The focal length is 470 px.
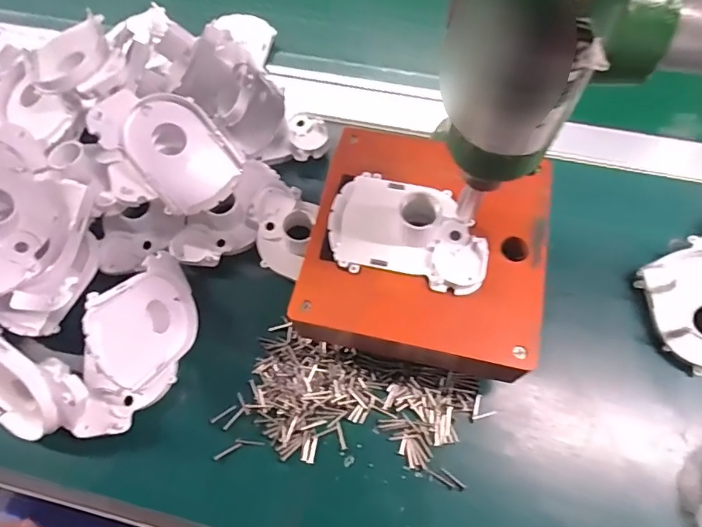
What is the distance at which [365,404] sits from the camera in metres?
0.33

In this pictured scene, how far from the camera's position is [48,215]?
33.3 cm

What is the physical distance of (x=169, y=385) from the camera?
0.34 meters

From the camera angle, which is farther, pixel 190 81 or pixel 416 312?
pixel 190 81

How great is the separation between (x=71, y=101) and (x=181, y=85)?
3.45 inches

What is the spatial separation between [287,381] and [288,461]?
0.05 meters

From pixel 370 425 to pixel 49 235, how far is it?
0.26 meters

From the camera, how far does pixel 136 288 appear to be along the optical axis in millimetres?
315

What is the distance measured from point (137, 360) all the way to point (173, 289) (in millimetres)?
67

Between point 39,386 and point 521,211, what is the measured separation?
1.093ft

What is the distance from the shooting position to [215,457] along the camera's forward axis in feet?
1.05

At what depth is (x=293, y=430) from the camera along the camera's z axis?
32.5cm

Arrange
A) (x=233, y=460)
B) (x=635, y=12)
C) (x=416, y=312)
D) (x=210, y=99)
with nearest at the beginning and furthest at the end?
(x=635, y=12) < (x=416, y=312) < (x=233, y=460) < (x=210, y=99)

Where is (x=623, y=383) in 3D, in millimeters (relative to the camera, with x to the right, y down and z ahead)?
(196, 86, 338)

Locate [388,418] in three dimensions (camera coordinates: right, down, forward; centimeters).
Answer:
(2.6, 10.8, 32.7)

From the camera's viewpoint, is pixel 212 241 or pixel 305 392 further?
pixel 212 241

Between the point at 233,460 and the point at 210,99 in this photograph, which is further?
the point at 210,99

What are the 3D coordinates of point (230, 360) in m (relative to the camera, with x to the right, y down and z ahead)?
(-0.089, 0.072, 0.347)

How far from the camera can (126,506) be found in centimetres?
31.2

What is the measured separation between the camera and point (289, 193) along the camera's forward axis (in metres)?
0.38

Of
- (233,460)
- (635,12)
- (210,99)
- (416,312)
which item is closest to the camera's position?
(635,12)

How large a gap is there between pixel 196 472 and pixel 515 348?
22.5 cm

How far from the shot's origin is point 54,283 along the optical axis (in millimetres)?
321
